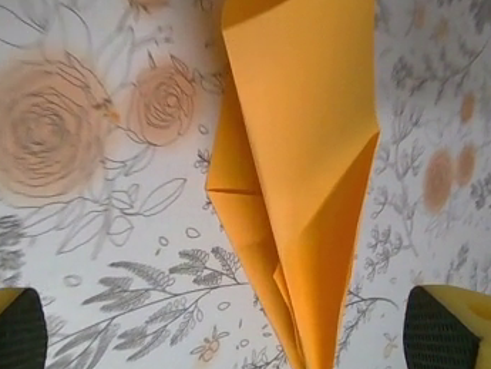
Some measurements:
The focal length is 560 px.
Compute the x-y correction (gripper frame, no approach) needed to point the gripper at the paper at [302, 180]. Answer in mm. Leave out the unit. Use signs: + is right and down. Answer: [+31, +42]
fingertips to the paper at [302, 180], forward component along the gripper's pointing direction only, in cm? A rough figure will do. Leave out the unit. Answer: 11
